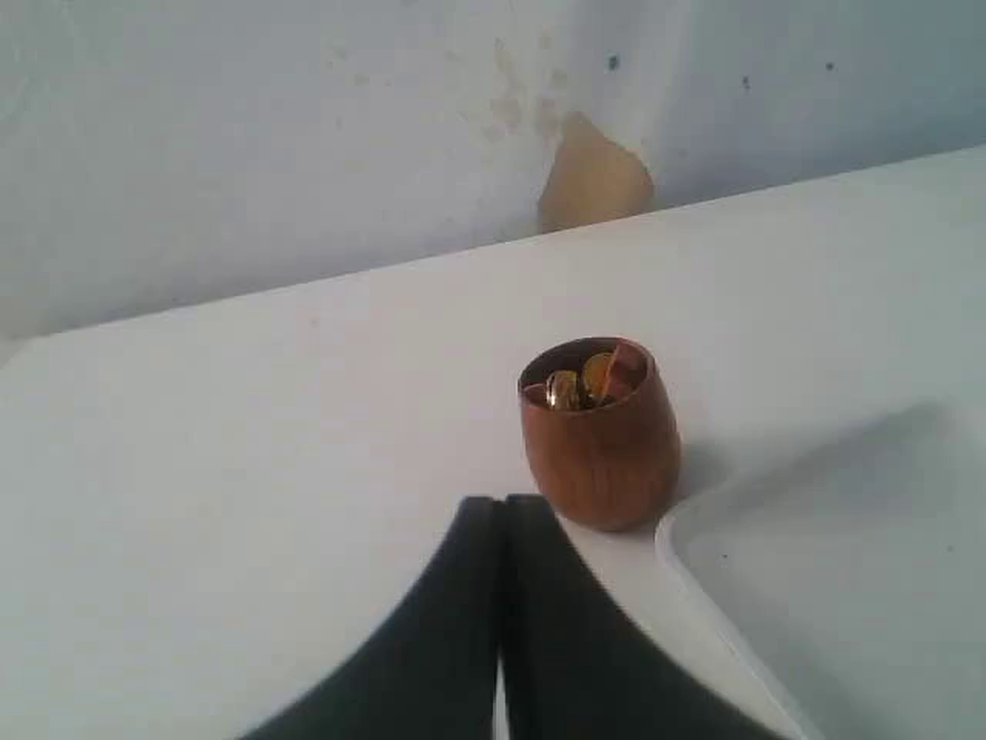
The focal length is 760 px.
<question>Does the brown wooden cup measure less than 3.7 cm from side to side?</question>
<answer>no</answer>
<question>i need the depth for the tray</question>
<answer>31.7 cm</answer>
